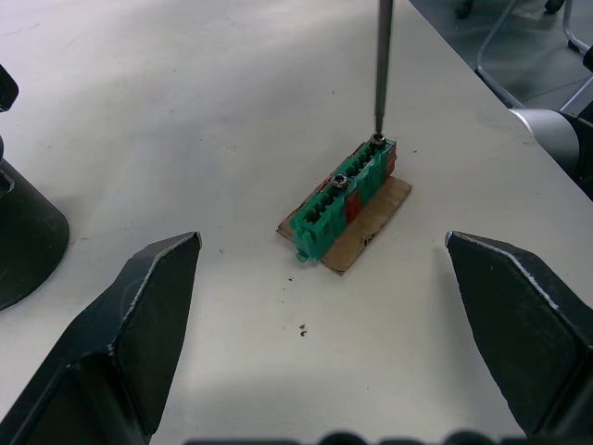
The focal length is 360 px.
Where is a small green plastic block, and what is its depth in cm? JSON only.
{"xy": [332, 208], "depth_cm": 10.8}
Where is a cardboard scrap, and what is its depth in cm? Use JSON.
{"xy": [390, 197], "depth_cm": 12.6}
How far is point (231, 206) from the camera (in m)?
0.136
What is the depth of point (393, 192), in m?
0.127
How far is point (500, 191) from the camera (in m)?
0.122
